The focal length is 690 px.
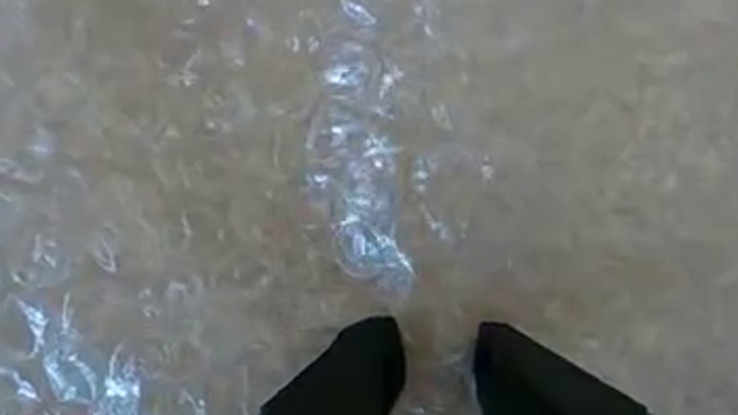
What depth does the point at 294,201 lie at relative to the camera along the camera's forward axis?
0.352 feet

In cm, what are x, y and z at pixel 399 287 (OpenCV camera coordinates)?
(0.5, 1.3, 10.9)

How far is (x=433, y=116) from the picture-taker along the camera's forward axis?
0.11 metres

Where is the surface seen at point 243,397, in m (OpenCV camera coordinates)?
(-0.020, 0.030, 0.105)

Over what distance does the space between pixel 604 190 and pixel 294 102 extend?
0.173 feet

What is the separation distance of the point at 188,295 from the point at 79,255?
18mm

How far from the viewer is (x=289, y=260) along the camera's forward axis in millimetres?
107

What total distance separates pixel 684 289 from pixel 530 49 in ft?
0.16

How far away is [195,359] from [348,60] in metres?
0.05

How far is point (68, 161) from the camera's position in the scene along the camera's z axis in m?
0.10

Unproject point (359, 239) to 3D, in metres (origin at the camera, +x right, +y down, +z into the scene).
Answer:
(-0.002, 0.005, 0.108)

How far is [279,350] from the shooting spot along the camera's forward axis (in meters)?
0.11

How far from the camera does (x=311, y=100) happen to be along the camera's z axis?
0.358 feet

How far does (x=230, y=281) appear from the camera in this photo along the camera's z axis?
4.17 inches

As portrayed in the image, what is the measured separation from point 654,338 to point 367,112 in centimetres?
6.1

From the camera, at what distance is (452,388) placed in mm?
109

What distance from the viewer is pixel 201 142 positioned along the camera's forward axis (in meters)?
0.11

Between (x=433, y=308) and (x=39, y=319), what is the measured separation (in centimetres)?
6.1
